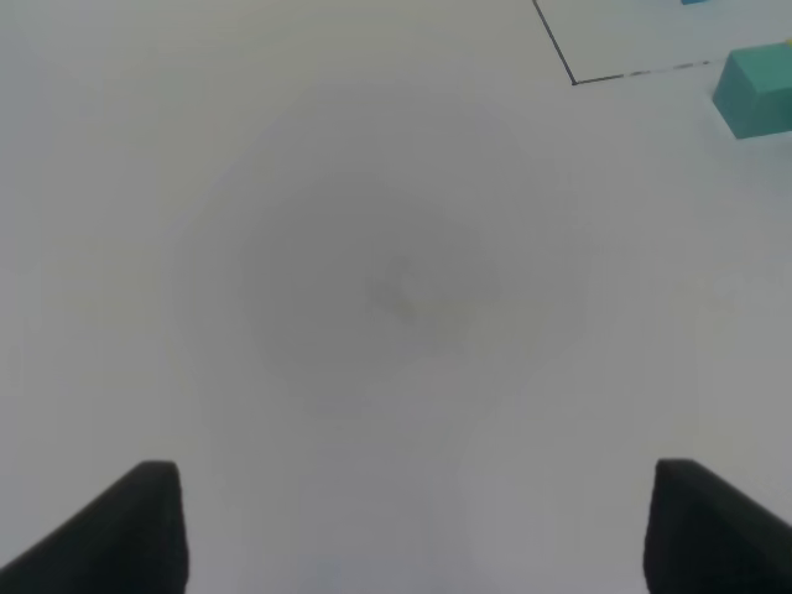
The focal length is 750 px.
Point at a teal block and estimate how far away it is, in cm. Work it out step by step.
Location: (757, 90)
Edge pixels: (752, 47), (752, 136)
Apparent size = 136 - 47 = 89 px
Real size ~ 5.6 cm
Distance from the camera = focal length * real size / apparent size = 750 * 5.6 / 89 = 47.2 cm
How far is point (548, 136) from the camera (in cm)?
49.0
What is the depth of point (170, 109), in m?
0.524
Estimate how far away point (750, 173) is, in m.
0.462
